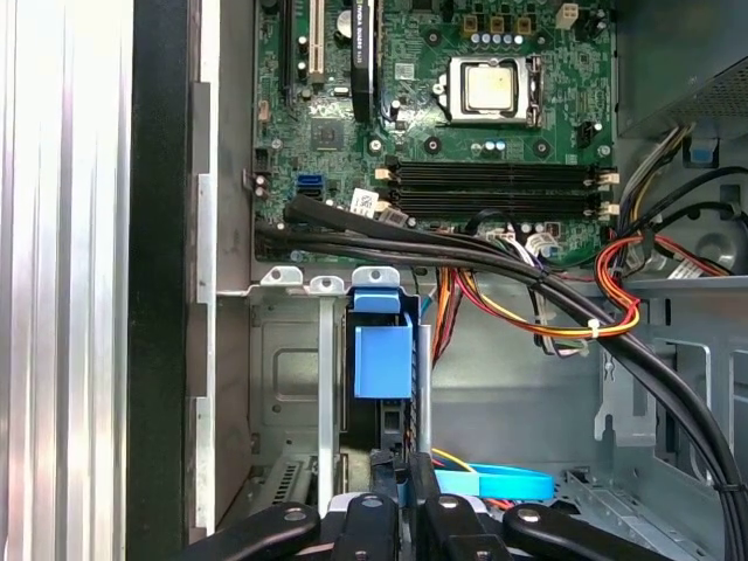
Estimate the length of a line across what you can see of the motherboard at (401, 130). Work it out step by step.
True size ≈ 24.8 cm
Edge pixels: (255, 130), (614, 130)
Size in the image = 614 - 255 = 359 px
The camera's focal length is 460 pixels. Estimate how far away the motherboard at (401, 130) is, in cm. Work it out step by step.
Distance from the camera = focal length * true size / size in the image = 460 * 24.8 / 359 = 31.8 cm
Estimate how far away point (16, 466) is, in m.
0.318
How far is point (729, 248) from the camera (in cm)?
32.8
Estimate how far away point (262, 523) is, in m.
0.104
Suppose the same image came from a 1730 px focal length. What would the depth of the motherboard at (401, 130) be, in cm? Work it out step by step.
Distance from the camera = focal length * true size / size in the image = 1730 * 24.8 / 359 = 119.5 cm
